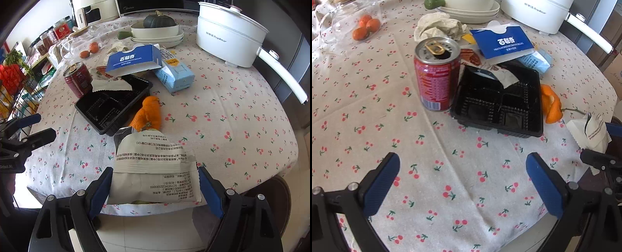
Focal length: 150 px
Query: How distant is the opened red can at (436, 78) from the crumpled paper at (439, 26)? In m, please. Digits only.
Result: 0.164
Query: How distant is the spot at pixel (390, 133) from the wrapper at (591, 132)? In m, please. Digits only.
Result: 0.254
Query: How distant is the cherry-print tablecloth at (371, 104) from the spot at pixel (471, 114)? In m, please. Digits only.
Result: 0.149
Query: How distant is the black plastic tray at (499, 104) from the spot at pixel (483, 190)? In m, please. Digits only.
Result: 0.112
